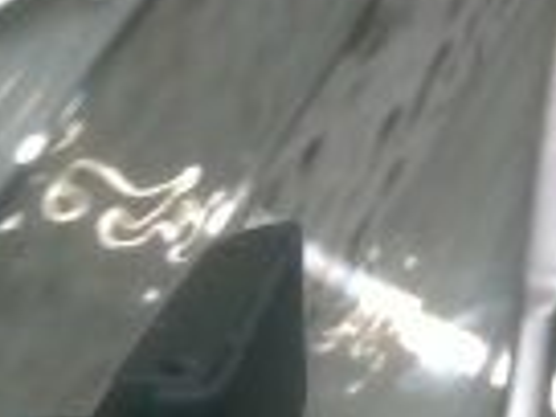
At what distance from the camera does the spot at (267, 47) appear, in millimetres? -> I'd estimate 229mm.
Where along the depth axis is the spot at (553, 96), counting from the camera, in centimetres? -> Maybe 23.5cm.
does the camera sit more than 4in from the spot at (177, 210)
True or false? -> true
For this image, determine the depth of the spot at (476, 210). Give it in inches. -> Somewhere near 9.0in.
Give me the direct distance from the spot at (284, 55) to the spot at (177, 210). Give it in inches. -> I'd say 2.0in.
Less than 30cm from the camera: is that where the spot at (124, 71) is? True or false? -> true
